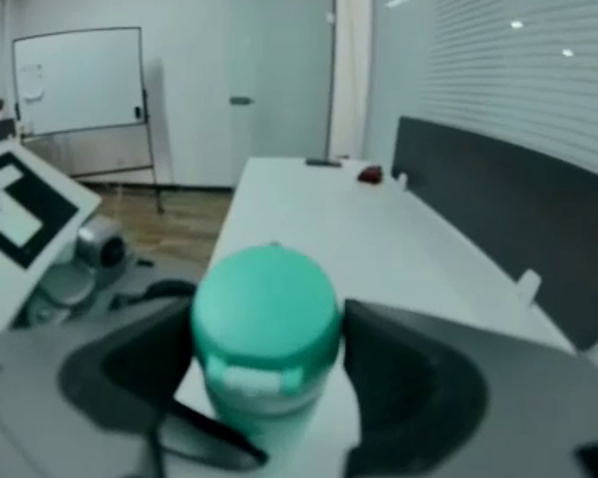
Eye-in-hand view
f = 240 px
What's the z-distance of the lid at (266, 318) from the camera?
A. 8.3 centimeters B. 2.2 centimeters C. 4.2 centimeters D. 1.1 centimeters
A

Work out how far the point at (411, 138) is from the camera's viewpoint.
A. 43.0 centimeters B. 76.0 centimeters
B

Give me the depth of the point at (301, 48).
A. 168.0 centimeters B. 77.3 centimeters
A

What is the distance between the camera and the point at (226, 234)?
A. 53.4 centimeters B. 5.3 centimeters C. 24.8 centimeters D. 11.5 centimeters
A

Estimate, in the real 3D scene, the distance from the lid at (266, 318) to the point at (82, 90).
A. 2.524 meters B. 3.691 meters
A

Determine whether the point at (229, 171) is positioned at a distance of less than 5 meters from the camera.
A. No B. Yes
B

